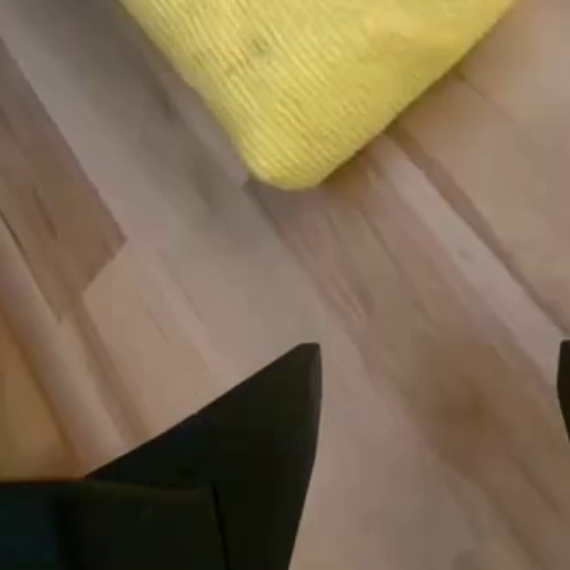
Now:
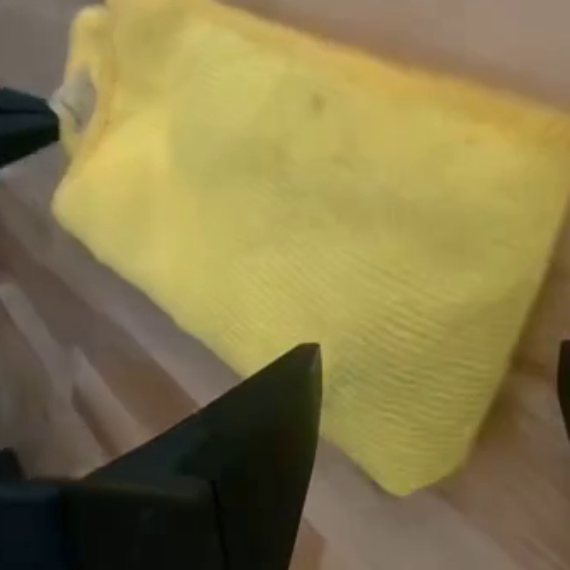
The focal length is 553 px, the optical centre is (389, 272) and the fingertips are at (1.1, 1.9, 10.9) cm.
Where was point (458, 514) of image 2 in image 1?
[279, 241]
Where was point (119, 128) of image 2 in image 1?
out of view
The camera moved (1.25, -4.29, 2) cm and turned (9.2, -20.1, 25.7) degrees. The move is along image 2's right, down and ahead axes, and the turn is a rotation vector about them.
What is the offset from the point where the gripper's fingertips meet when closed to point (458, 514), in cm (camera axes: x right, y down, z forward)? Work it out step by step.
In image 1: (279, 241)
Lens distortion: small
With the camera's turn undone = (279, 241) rotated by (-9.2, 20.1, -25.7) degrees = (486, 335)
Disparity in y = 335 - 514 = -179 px
Pixels from centre = 335 - 272 = 63 px
Depth = (focal length * move down - pixels from centre * move ahead) / disparity = (553 * (-4.29) - 63 * 2) / (-179) = (-2372.37 - 126) / (-179) = -2498.37 / (-179) = 14.0 cm
Right of the camera = (x - centre x) * depth / focal length = (458 - 389) * 14.0 / 553 = 1.7 cm
Down from the camera = (y - centre y) * depth / focal length = (514 - 272) * 14.0 / 553 = 6.1 cm
From the fingertips = (right, down, depth) - fingertips = (1.7, 6.1, 14.0) - (1.1, 1.9, 10.9) = (0.6, 4.2, 3.1) cm
If I closed now, would that point be between the fingertips? no
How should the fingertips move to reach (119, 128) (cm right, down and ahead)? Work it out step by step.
In image 1: out of view, so can't triangulate
Depth by eye ~ 21.0 cm
Right of the camera = (x - centre x) * depth / focal length = (119 - 389) * 21.0 / 553 = -10.3 cm
Down from the camera = (y - centre y) * depth / focal length = (128 - 272) * 21.0 / 553 = -5.5 cm
From the fingertips = (right, down, depth) - fingertips = (-10.3, -5.5, 21.0) - (1.1, 1.9, 10.9) = (-11.4, -7.4, 10.1) cm
If I closed now, would that point be between the fingertips? no
